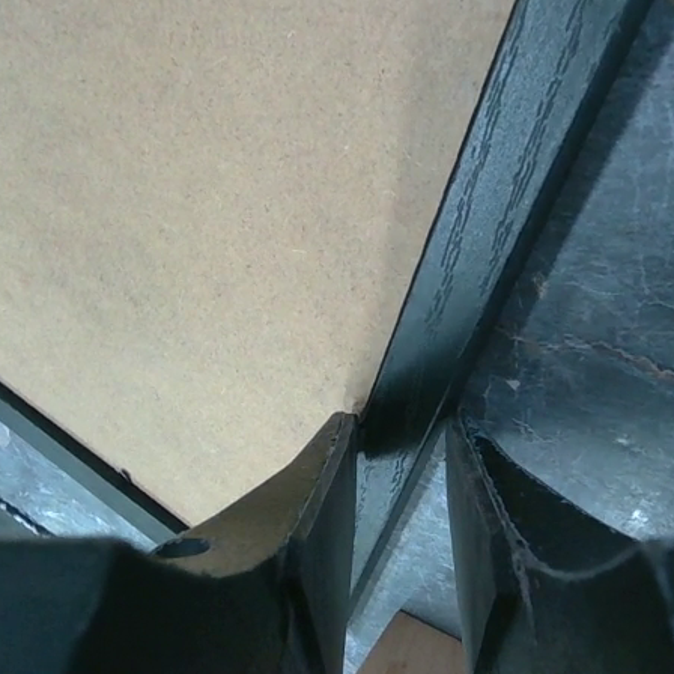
left or right to line up w/ the brown board at pixel <124, 172>? Left.
How much more forward travel do the fingers need to be level with the brown board at pixel <124, 172>? (Unit: inches) 1.9 inches.
